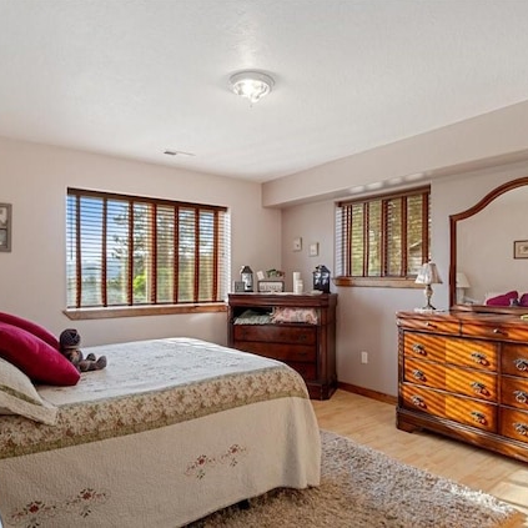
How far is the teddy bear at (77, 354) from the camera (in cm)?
241.2
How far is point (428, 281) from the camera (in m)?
3.344
